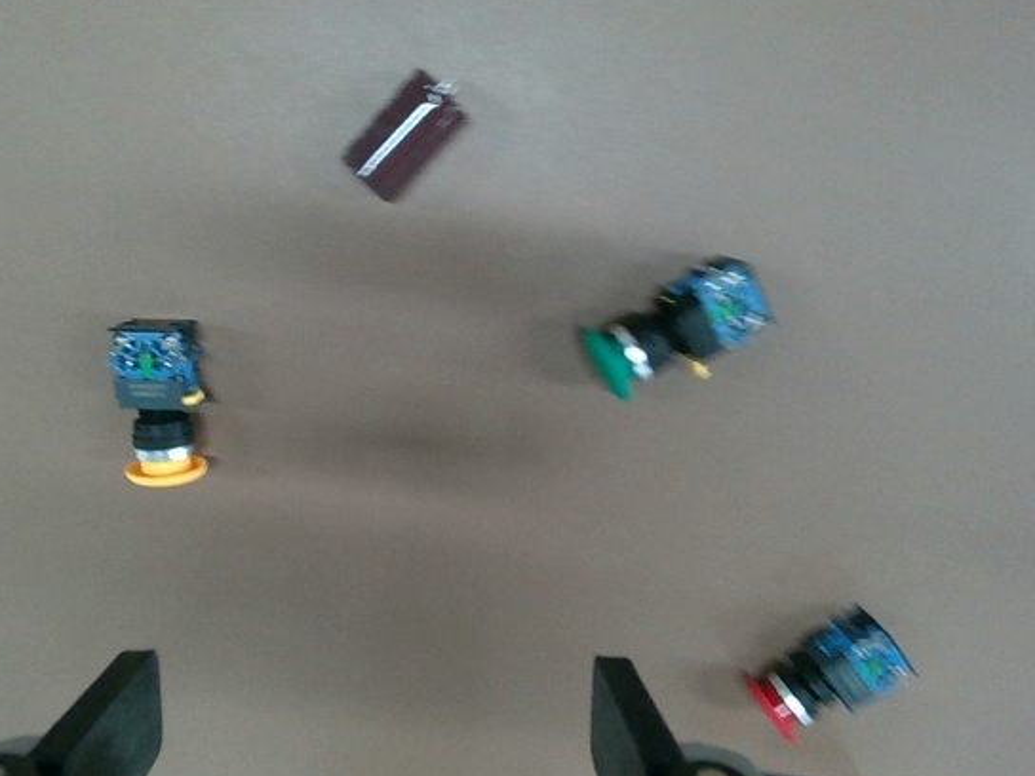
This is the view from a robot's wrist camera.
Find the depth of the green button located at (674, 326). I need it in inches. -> ~13.2 inches
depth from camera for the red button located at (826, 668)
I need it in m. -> ~0.394 meters
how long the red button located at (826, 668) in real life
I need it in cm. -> ~7.7 centimeters
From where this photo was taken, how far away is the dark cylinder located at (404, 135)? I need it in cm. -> ~31.2 centimeters
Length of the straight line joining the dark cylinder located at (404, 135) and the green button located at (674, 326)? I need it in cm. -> ~14.7 centimeters
